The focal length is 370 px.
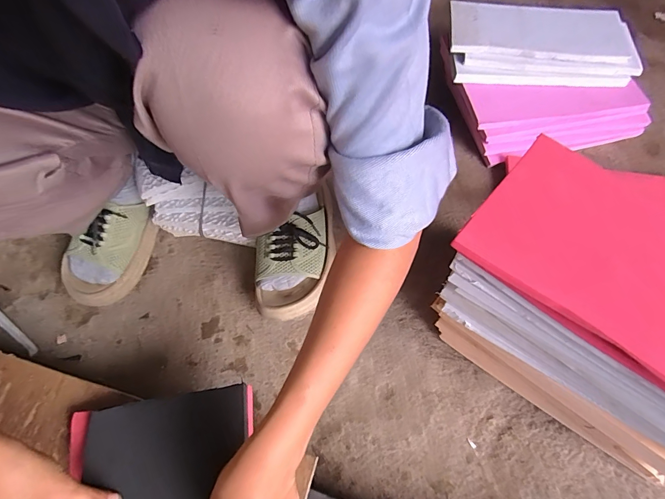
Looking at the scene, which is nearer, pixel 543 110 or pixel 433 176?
pixel 433 176

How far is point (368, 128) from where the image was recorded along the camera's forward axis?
0.221 meters

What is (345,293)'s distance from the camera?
10.74 inches

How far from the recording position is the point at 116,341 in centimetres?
51.2

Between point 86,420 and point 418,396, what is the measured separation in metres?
0.365

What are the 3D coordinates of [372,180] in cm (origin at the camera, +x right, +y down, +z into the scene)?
(2.7, -4.4, 23.9)

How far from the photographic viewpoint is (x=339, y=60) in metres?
0.190

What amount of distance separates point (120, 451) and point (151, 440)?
2.8 centimetres

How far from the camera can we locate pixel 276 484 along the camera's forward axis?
0.270m

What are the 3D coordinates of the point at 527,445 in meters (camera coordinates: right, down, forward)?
(0.236, 0.237, 0.418)

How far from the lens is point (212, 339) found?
50.3 cm

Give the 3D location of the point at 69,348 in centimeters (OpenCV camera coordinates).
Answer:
(-35.0, 13.4, 51.0)

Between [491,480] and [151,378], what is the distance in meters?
0.436

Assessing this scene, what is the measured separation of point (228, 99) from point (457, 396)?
42.3cm

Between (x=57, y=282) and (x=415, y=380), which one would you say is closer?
(x=415, y=380)

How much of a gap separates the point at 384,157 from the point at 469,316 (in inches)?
8.34

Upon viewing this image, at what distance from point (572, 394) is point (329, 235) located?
356 mm

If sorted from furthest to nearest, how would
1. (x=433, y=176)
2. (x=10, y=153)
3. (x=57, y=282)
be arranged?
(x=57, y=282)
(x=10, y=153)
(x=433, y=176)

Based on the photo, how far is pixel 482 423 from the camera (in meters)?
0.434

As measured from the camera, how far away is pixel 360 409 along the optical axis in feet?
1.478

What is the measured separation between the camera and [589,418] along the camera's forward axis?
1.177ft

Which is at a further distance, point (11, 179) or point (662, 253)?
point (662, 253)

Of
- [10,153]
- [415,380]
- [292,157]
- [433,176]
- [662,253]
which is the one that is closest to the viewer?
[292,157]
